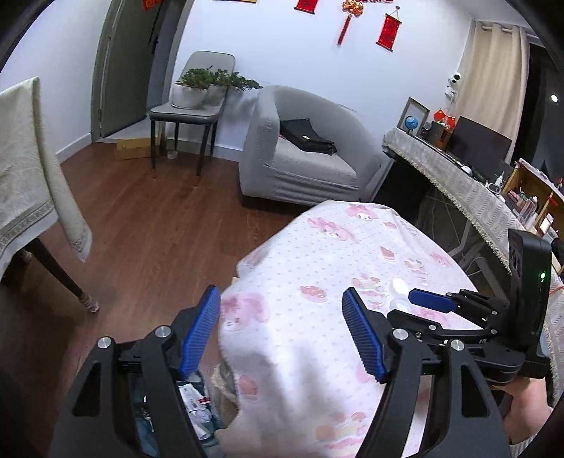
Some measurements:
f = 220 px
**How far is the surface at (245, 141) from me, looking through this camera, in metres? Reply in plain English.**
The estimated depth of the surface at (245, 141) from the camera is 1.168 metres.

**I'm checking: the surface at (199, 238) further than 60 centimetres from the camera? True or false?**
True

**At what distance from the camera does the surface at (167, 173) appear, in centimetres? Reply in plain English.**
The surface at (167, 173) lies at roughly 124.0 centimetres from the camera.

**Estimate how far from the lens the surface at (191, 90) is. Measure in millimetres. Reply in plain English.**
The surface at (191, 90) is at a depth of 943 millimetres.

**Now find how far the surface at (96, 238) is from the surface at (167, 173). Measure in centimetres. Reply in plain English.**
The segment joining the surface at (167, 173) and the surface at (96, 238) has a length of 67.5 centimetres.

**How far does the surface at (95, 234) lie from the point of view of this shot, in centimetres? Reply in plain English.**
From the viewpoint of this photo, the surface at (95, 234) is 72.7 centimetres away.

